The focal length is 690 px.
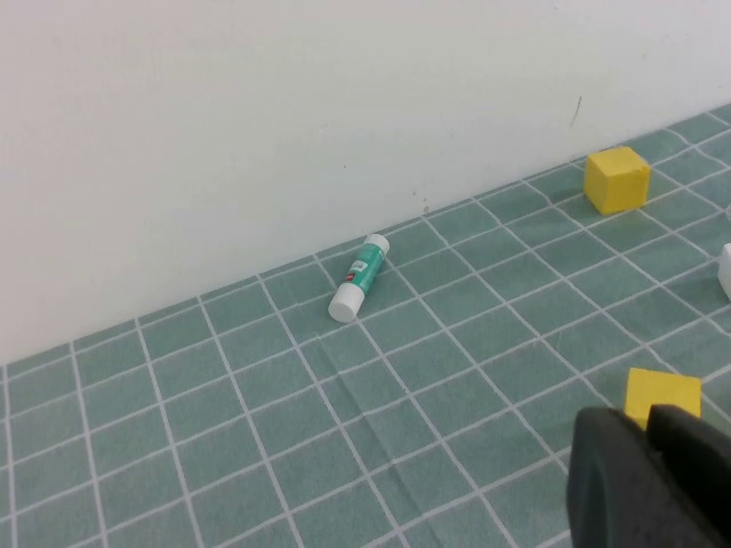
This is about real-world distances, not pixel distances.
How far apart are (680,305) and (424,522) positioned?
230 mm

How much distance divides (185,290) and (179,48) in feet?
0.623

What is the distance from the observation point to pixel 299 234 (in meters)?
0.555

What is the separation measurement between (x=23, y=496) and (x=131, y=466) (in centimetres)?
6.5

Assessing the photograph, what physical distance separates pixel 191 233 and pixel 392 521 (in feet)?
0.858

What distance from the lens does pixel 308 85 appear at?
1.580ft

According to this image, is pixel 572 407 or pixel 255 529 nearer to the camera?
pixel 255 529

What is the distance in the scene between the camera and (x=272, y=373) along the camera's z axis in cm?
47.2

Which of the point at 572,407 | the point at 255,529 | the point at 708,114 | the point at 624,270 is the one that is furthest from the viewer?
the point at 708,114

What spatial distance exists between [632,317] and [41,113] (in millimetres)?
394

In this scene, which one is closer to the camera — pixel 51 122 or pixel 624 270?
pixel 51 122

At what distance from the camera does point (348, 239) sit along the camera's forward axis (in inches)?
22.73

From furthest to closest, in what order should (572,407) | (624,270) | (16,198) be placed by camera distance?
(624,270), (16,198), (572,407)

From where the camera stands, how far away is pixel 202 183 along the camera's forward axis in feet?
1.622

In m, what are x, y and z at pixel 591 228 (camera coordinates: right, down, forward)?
(0.173, -0.041, 0.543)

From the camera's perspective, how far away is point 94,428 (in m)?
0.456

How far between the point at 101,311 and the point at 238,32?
0.758ft

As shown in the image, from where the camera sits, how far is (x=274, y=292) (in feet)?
1.782

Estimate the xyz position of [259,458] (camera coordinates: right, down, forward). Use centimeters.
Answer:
(-6.5, 10.6, 41.6)

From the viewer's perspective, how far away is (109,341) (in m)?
0.523

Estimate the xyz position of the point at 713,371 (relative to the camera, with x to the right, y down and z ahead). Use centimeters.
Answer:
(20.5, 5.4, 41.6)

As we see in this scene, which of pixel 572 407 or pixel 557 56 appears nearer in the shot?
pixel 572 407

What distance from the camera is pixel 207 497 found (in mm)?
400
